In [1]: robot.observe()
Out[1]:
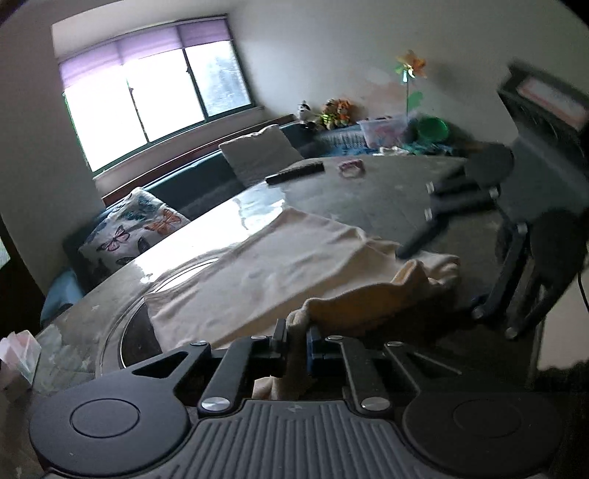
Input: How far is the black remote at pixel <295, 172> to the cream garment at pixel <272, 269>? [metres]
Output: roughly 0.43 m
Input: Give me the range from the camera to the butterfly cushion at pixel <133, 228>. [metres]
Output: Somewhere near 1.36 m.
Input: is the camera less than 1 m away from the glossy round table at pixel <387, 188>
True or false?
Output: True
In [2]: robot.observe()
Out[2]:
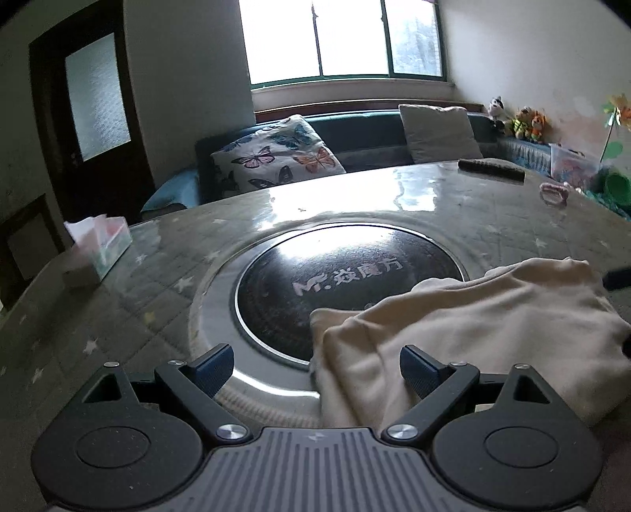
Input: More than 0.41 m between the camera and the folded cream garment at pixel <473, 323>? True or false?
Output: False
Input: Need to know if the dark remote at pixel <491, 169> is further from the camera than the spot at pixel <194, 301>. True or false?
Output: True
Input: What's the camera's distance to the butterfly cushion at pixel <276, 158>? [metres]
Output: Estimated at 1.42 m.
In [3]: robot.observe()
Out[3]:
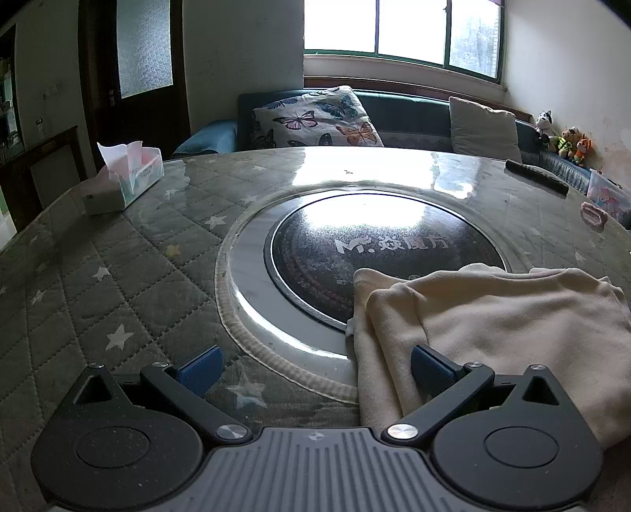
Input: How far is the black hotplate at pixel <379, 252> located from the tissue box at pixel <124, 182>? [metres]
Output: Around 0.33 m.
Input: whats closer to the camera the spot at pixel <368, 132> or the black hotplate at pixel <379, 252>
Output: The black hotplate at pixel <379, 252> is nearer.
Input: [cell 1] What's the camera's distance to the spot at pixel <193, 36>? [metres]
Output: Around 2.01 m.
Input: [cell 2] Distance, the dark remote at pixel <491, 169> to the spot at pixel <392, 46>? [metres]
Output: Approximately 2.50 m.
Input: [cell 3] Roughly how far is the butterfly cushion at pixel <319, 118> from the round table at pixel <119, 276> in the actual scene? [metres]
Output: Just about 1.42 m.
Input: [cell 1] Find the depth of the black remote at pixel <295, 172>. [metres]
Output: It's 0.70 m away.
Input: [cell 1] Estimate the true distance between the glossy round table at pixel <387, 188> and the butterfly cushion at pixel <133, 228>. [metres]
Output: Approximately 1.42 m.
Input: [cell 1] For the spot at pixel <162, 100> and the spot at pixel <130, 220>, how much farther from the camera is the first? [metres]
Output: Depth difference is 0.76 m.
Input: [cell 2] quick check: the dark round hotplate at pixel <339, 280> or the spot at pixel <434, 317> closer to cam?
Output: It looks like the spot at pixel <434, 317> is nearer.
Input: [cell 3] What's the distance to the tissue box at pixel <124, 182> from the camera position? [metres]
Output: 0.31 m or so.
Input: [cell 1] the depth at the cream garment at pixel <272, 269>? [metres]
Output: That's 0.34 m.
